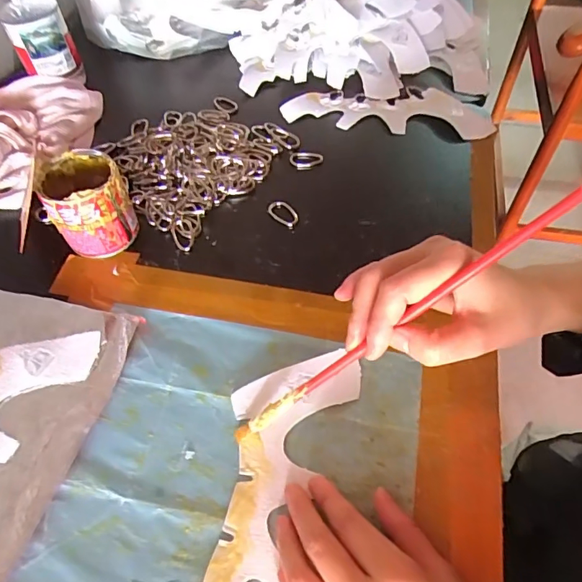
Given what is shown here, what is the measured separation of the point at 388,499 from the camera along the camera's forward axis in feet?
0.956

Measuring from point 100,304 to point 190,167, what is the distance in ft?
0.525

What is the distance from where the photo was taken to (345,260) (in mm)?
417

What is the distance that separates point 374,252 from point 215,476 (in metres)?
0.227

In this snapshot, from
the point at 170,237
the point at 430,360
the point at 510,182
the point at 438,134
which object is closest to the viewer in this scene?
the point at 430,360

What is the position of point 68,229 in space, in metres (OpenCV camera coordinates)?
(-0.185, -0.051, 0.392)

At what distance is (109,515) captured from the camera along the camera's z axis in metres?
0.302

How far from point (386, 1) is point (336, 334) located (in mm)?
436

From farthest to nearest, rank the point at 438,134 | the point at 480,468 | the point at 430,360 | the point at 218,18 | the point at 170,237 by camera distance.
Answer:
1. the point at 218,18
2. the point at 438,134
3. the point at 170,237
4. the point at 480,468
5. the point at 430,360

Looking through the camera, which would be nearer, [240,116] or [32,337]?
[32,337]

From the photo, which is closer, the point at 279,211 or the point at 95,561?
the point at 95,561

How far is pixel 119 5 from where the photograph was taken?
0.577 metres

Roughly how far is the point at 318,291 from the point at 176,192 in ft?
0.570

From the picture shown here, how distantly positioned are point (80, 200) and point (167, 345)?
0.433 ft

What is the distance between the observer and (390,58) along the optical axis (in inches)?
22.19

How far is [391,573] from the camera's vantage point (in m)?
0.236

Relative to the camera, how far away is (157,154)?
48.0cm

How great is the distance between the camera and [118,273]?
1.353 ft

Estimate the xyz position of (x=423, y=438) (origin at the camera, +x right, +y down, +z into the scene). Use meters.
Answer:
(0.091, 0.101, 0.324)

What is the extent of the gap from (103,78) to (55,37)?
0.526ft

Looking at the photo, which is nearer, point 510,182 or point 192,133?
point 192,133

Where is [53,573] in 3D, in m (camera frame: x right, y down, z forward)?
(-0.143, 0.170, 0.284)

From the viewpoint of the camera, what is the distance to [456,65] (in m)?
0.567
